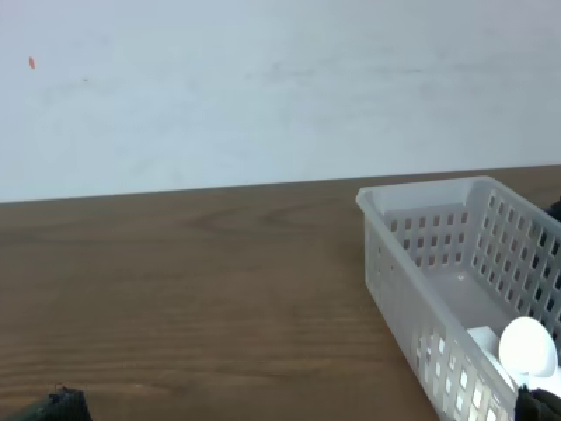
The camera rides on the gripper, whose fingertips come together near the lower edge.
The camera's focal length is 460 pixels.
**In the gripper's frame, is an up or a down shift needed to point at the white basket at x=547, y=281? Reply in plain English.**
For pointing at the white basket at x=547, y=281, the required vertical shift in the tool frame is down.

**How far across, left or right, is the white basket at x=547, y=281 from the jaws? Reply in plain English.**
Taken left-right from the claw, the white basket at x=547, y=281 is located 183 millimeters to the right.

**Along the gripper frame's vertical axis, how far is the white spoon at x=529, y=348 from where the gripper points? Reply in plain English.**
The TCP, moving up or down in gripper coordinates to center on the white spoon at x=529, y=348, needs to go 116 millimeters down.

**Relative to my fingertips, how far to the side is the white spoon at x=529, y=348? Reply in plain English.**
In the left-right direction, the white spoon at x=529, y=348 is displaced from the claw by 154 millimeters to the right.

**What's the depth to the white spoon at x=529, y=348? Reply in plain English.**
The white spoon at x=529, y=348 sits 300 millimeters from the camera.

